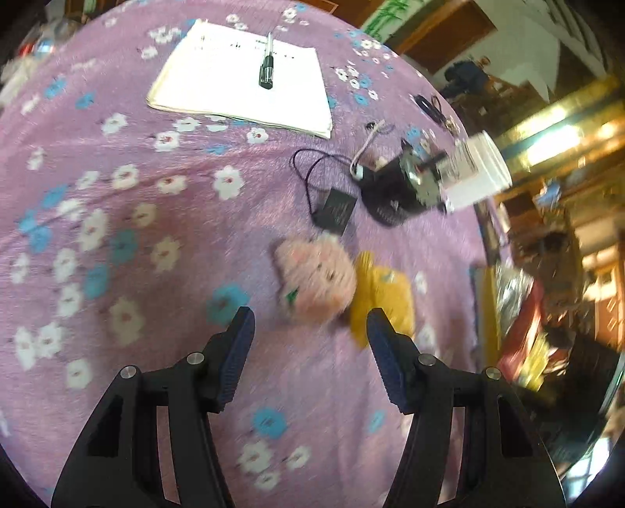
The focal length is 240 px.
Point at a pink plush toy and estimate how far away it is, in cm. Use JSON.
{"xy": [314, 279], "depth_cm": 13.9}
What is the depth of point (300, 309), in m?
0.136
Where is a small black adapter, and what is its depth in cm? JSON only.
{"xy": [337, 208], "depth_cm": 18.1}
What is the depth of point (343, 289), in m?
0.142
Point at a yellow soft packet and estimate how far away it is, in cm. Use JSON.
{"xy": [385, 301], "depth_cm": 15.6}
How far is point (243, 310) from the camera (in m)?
0.110
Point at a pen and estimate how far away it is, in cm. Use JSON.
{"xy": [267, 70], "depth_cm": 19.3}
